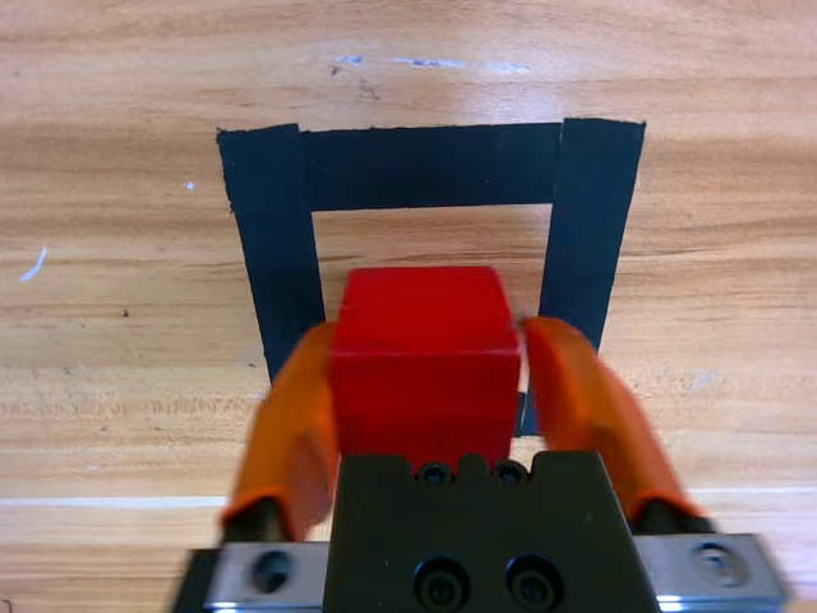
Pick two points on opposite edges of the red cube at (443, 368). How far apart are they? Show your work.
Real span ≈ 3.9 cm
Edge pixels: (329, 368), (518, 368)
Apparent span = 518 − 329 = 189 px
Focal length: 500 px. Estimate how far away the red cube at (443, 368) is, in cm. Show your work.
Distance = focal length × real span / apparent span = 500 × 3.9 / 189 = 10.3 cm
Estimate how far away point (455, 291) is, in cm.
12.2
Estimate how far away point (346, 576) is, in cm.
6.2
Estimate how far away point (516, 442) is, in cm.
17.0
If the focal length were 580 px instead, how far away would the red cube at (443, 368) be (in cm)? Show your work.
Distance = focal length × real span / apparent span = 580 × 3.9 / 189 = 12.0 cm
